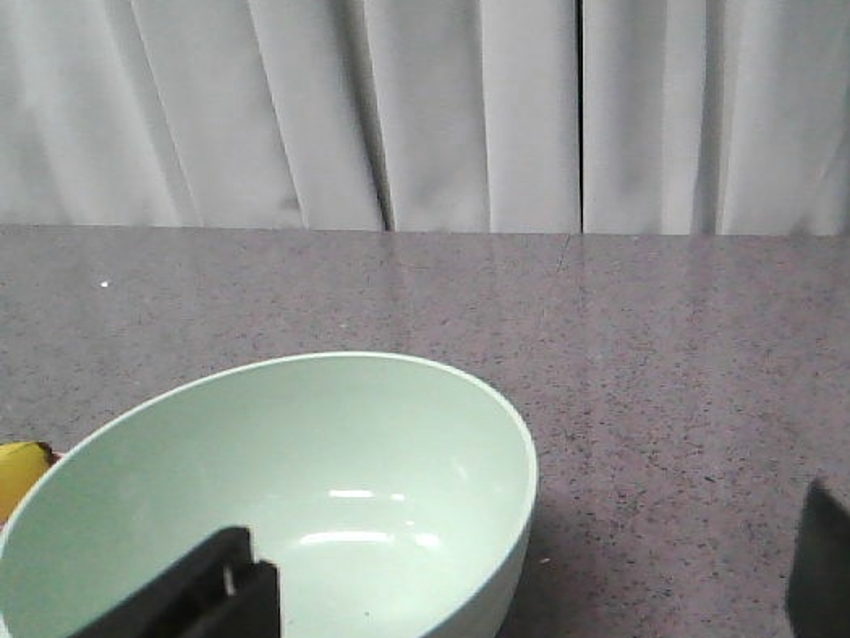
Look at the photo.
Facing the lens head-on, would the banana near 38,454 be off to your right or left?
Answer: Right.
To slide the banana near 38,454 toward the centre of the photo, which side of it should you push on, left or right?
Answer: Left.
